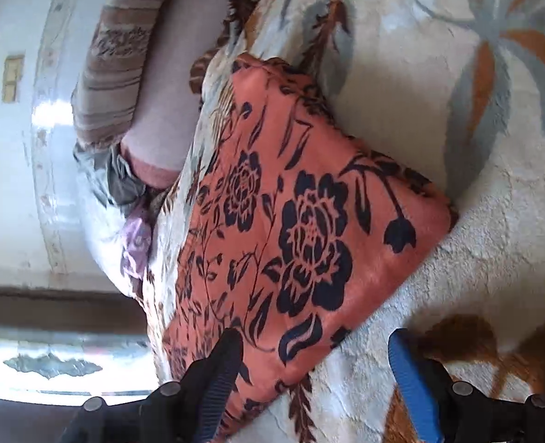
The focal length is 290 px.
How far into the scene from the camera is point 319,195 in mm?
139

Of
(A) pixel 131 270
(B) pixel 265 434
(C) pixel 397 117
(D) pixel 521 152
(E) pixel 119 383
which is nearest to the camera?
(D) pixel 521 152

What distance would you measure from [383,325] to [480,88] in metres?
0.12

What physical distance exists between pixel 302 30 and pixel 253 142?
0.14 m

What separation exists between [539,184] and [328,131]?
4.09 inches

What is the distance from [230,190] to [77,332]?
1368 millimetres

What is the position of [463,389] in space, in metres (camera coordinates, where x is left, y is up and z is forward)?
(-0.056, -0.049, 0.060)

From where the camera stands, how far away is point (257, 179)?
0.720ft

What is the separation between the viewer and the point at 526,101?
0.225 feet

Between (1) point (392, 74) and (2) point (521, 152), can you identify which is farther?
(1) point (392, 74)

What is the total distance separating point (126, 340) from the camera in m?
1.21

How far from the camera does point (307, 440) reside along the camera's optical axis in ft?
0.49

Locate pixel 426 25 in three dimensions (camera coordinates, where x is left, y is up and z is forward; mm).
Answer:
(-79, 115, 115)

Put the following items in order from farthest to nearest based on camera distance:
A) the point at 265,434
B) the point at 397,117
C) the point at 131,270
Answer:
the point at 131,270, the point at 265,434, the point at 397,117

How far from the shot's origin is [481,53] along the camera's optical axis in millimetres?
86

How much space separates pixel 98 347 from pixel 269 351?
1390 millimetres

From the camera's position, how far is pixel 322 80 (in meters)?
0.20

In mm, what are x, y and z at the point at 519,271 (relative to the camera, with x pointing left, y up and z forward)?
(-84, -14, 70)

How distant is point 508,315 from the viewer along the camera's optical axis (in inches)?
2.77

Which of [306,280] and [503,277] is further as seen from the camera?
[306,280]

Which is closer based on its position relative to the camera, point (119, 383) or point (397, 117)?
point (397, 117)

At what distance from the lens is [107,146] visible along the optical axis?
1.929 feet

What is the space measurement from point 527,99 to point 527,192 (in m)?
0.04
